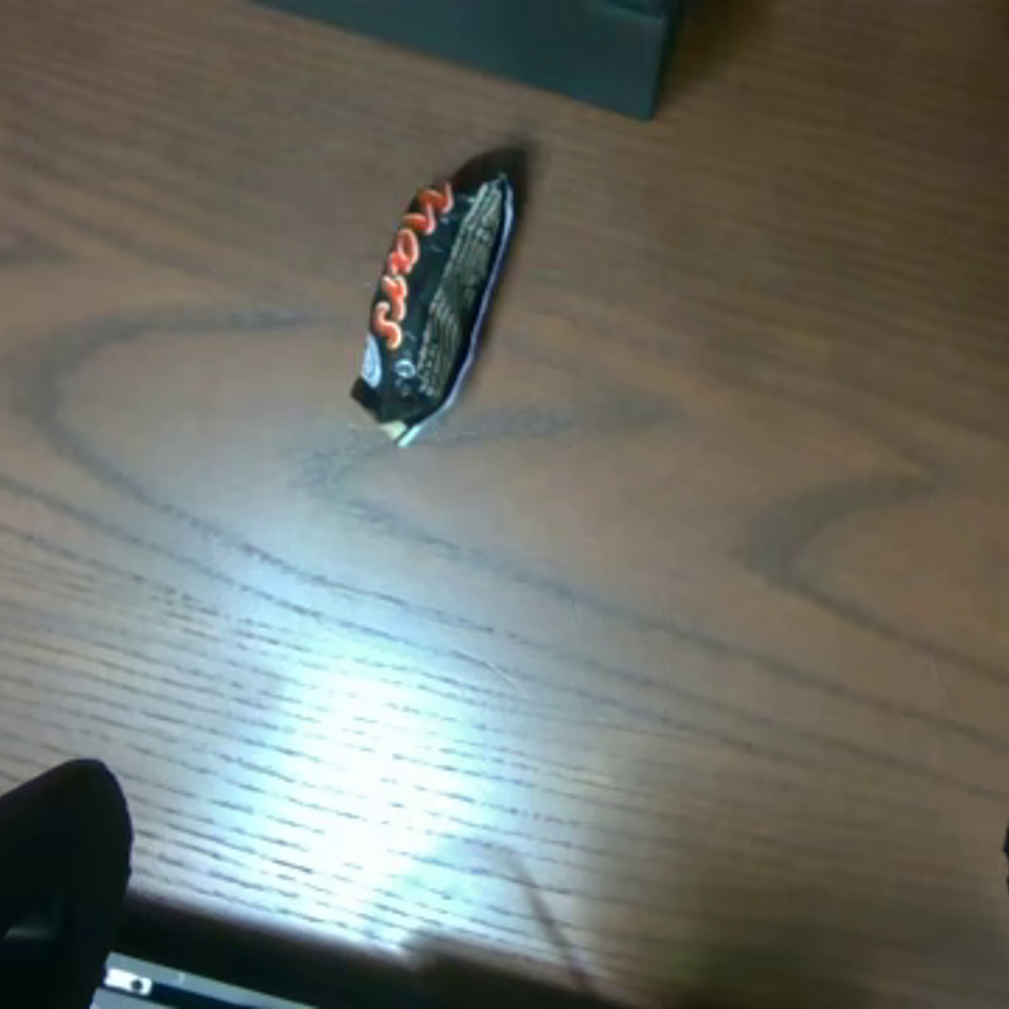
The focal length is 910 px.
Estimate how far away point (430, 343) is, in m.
0.252
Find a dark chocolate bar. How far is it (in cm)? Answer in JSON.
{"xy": [444, 262], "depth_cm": 24.8}
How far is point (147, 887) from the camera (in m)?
0.302
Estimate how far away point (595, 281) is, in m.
0.272
